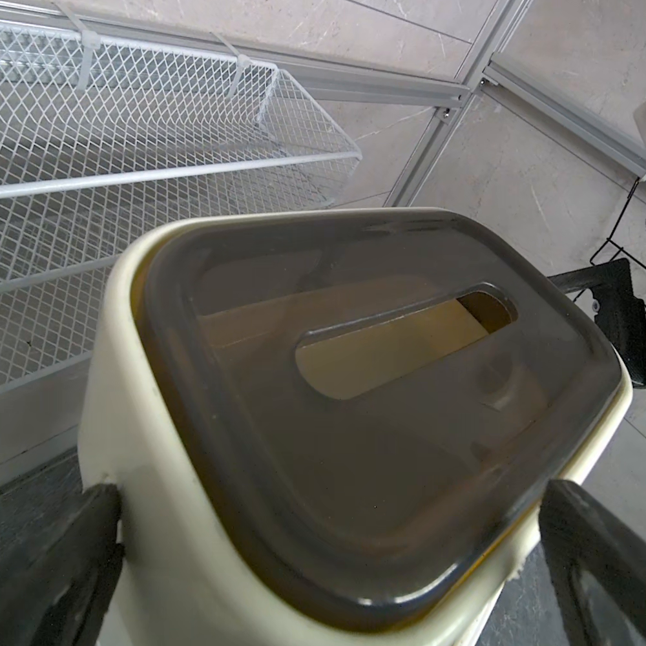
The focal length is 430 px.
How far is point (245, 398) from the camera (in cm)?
9.6
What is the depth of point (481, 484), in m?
0.10
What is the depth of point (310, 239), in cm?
14.7
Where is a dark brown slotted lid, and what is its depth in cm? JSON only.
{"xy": [509, 354], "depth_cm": 15.0}
